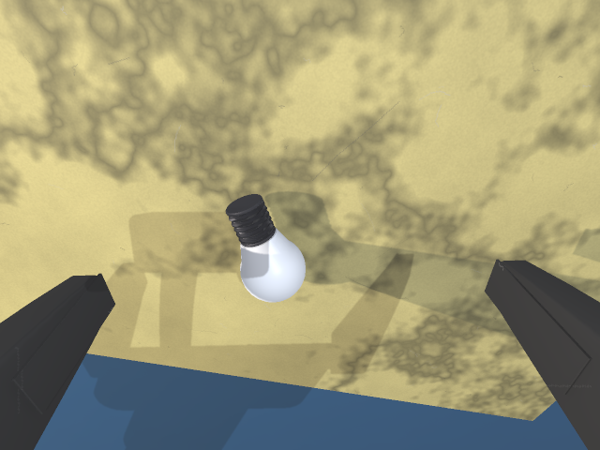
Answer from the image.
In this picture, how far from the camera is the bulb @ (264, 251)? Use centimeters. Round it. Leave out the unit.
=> 11
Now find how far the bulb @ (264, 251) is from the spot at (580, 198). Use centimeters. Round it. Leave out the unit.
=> 12
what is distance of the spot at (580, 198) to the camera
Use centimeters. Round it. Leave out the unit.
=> 12
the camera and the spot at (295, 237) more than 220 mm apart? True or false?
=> false
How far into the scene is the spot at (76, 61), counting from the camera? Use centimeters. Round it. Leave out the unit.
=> 10
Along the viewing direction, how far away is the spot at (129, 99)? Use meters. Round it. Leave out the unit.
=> 0.10
